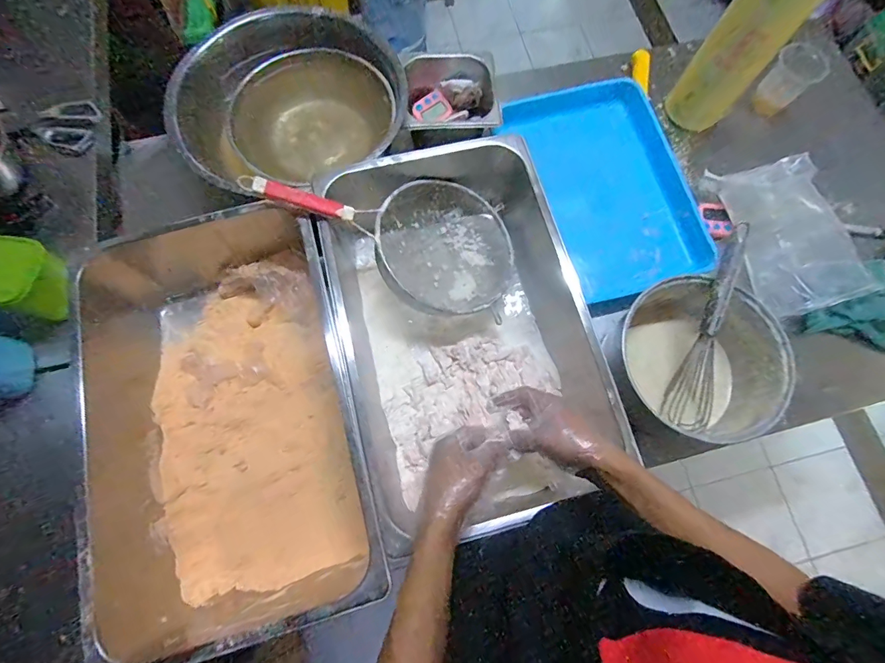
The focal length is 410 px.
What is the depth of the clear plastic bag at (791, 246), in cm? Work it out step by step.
Edge pixels: (758, 166), (826, 307)
Actual size ~ 26.6 cm
Size in the image = sqrt((826 - 758)**2 + (307 - 166)**2) = 157 px
Distance from the camera = focal length * actual size / size in the image = 410 * 26.6 / 157 = 69.5 cm
